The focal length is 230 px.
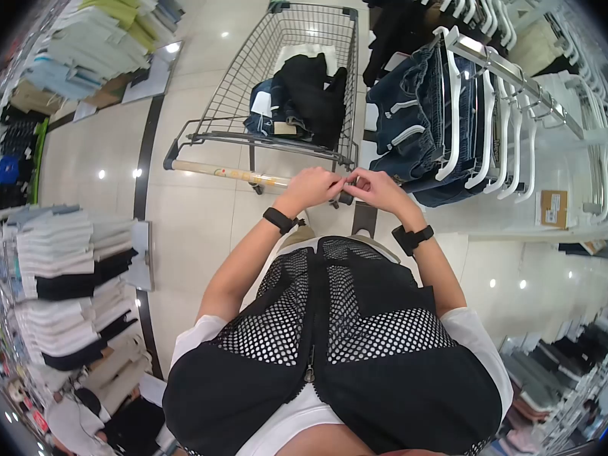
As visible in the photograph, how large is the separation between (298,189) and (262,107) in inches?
20.12

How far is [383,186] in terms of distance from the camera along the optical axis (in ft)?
1.457

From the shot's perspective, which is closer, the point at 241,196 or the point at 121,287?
the point at 121,287

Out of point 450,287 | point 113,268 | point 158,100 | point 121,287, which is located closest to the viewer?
point 450,287

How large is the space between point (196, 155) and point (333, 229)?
0.956m

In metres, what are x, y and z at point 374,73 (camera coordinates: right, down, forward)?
(0.262, -0.582, 0.713)

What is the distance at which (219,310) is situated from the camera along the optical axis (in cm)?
39.3

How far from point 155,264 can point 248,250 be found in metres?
1.509

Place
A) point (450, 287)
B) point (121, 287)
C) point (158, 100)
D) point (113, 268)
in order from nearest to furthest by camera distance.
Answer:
point (450, 287) < point (113, 268) < point (121, 287) < point (158, 100)

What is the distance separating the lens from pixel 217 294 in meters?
0.398

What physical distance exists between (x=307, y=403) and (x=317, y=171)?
16.81 inches

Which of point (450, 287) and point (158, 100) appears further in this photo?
point (158, 100)

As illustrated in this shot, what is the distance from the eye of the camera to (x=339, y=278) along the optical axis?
335mm

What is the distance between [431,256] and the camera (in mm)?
406

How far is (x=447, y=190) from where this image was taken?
1.653 feet

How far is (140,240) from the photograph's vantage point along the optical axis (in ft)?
4.550

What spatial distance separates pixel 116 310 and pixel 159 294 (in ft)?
2.065

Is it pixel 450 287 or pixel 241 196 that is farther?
pixel 241 196

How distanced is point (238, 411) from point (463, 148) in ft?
1.770

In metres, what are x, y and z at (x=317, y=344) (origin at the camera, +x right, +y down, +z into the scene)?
(0.013, 0.119, 0.218)

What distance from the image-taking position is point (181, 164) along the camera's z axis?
0.536m

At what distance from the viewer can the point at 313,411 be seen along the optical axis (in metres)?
0.152

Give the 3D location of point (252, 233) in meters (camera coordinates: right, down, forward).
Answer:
(-0.100, 0.010, 0.449)
